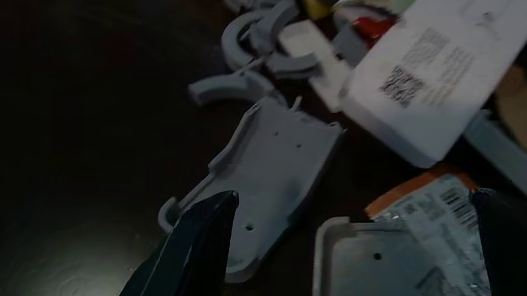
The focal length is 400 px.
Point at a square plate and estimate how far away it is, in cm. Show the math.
Pixel: (374, 284)
Edge pixels: (312, 282), (441, 286)
Span in pixels = sqrt((441 - 312)**2 + (286 - 282)**2) = 129 px
Actual span ~ 4.8 cm
Depth = focal length * actual span / span in pixels = 400 * 4.8 / 129 = 14.9 cm
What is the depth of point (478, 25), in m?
0.194
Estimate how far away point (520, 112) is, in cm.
18.0
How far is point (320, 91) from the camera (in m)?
0.227
